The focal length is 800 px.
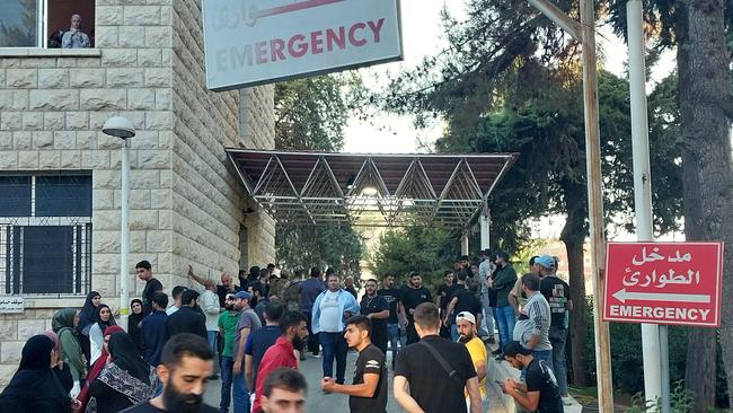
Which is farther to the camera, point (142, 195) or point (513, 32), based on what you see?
point (513, 32)

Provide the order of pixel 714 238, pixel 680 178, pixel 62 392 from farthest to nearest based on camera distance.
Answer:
pixel 680 178
pixel 714 238
pixel 62 392

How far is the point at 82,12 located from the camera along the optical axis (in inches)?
513

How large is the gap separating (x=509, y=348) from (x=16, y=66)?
9.43 metres

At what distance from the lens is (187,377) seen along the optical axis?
349 cm

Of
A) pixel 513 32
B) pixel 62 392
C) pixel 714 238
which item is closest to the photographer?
pixel 62 392

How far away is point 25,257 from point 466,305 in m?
6.79

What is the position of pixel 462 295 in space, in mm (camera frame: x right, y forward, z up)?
(1476, 12266, -1355)

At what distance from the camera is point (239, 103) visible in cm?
1964

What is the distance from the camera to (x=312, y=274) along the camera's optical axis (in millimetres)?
14594

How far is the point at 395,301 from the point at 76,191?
17.9 ft

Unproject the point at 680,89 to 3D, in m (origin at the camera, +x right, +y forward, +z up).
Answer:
(5.55, 14.15, 2.06)

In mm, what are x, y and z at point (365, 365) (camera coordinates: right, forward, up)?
(-4, 6129, -1212)

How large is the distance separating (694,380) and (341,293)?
7.58 metres

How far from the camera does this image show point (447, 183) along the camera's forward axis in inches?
768

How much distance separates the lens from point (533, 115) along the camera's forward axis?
21.0m

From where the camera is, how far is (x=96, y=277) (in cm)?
1212

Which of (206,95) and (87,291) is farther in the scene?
(206,95)

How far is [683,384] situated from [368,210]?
31.1 ft

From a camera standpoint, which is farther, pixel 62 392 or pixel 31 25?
pixel 31 25

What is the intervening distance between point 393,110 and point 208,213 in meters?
4.59

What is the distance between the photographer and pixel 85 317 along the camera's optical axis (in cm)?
1005

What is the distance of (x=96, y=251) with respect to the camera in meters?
12.2
